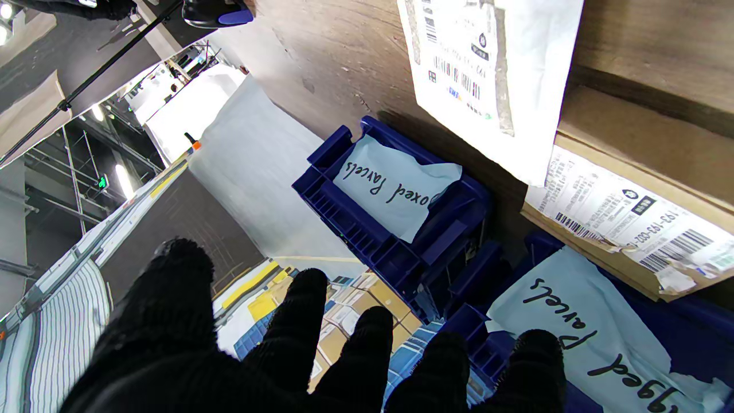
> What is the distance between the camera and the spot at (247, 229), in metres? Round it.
0.81 m
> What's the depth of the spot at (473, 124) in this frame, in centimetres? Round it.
21 cm
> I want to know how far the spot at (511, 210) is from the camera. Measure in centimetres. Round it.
32 cm
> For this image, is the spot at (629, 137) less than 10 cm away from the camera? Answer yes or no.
no
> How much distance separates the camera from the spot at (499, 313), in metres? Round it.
0.26 m
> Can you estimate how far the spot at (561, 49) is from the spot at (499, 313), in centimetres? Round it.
21 cm
